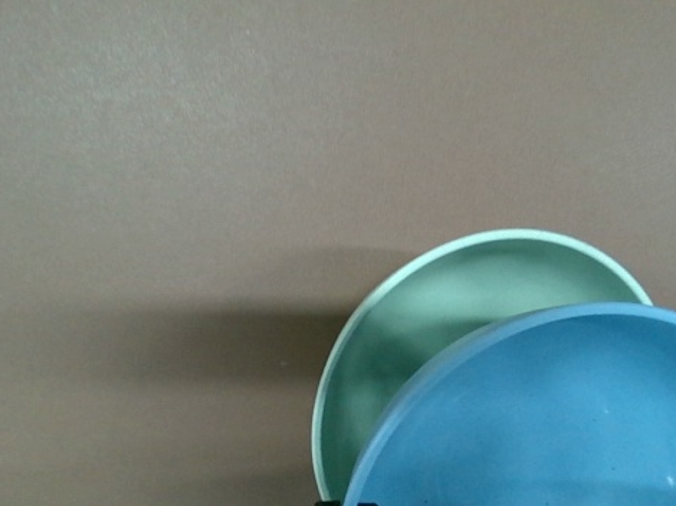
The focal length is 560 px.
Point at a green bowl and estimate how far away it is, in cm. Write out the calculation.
Position in the image: (482, 278)
Edge pixels: (313, 420), (588, 245)
Size in the image = √((588 − 313)² + (420 − 245)²) = 326 px
Actual size ≈ 11.2 cm
Distance = focal length × actual size ÷ size in the image = 560 × 11.2 ÷ 326 = 19.2 cm
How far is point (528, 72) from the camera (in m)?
0.21
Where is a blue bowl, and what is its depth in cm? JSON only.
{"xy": [597, 460], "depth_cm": 18.1}
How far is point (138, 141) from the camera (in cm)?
19.1
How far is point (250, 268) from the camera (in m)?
0.21
